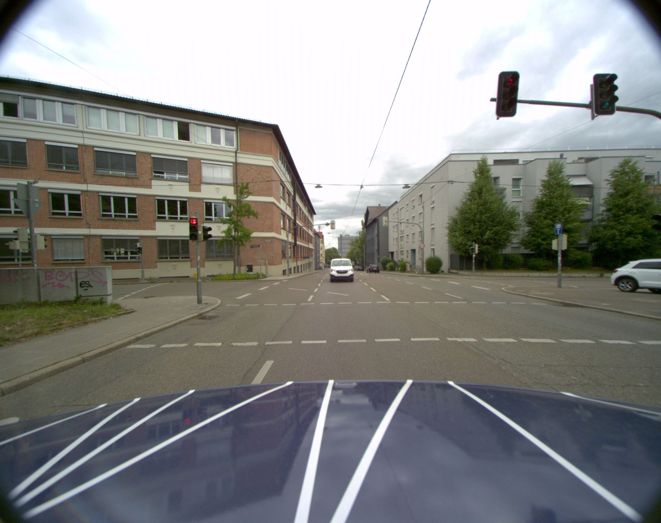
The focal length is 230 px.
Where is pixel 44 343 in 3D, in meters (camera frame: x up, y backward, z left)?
(-1.69, -4.92, 6.09)

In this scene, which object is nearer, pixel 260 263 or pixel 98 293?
pixel 98 293

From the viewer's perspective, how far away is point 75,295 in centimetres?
766

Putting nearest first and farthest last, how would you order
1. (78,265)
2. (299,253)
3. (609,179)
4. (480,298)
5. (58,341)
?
(58,341)
(480,298)
(78,265)
(609,179)
(299,253)

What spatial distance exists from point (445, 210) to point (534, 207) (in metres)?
8.02

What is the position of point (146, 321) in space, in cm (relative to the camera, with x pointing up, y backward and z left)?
(-166, -673, 538)

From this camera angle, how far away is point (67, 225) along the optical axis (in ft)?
61.9

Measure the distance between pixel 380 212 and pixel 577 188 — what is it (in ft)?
131

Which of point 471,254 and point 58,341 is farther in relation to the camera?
point 471,254

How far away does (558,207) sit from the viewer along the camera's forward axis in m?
22.0

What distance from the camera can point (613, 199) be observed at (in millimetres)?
22667

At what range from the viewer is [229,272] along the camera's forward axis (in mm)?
23208

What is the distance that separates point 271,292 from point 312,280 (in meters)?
7.52

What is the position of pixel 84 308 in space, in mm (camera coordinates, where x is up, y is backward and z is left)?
(-1430, -7566, 8076)

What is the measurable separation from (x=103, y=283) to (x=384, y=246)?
52588 millimetres

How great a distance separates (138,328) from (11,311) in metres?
4.70

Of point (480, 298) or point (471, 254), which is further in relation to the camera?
point (471, 254)

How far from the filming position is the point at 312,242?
6589 centimetres

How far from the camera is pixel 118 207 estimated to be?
79.6 feet

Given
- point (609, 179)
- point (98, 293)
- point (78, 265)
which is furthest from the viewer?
point (609, 179)

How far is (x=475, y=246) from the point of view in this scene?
72.5ft

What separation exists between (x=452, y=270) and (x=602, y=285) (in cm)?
1138

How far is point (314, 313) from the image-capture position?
7717mm
